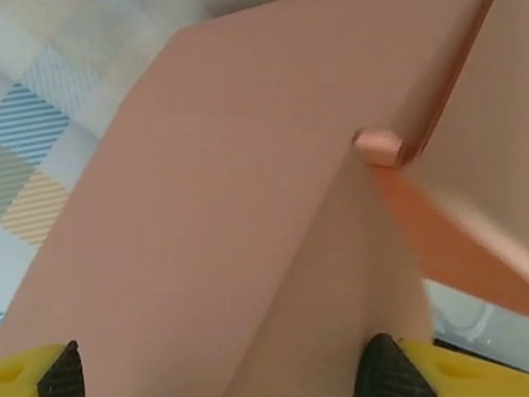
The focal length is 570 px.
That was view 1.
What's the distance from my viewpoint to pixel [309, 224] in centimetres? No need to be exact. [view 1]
10 cm
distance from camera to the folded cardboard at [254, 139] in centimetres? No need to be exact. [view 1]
12 cm
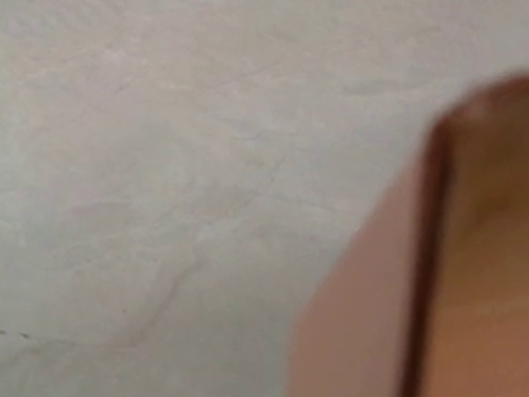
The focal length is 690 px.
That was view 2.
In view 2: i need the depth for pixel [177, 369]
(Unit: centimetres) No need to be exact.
20 cm
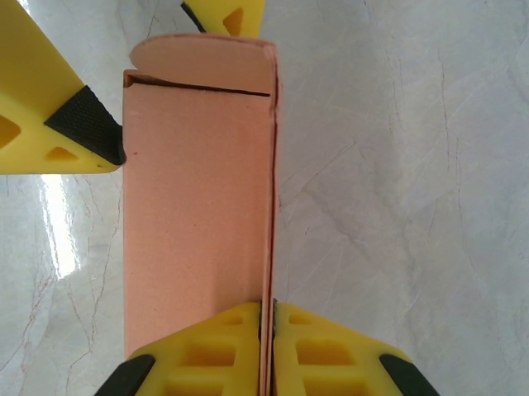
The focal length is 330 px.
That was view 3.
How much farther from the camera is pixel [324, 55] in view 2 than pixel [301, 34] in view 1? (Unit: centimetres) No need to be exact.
20 cm
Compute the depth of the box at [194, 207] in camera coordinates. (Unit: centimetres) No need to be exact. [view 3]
8 cm
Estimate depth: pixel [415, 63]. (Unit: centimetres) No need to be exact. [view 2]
33 cm
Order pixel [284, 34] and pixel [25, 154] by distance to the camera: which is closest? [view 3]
Pixel [25, 154]
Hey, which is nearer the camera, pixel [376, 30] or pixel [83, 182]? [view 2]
Pixel [83, 182]
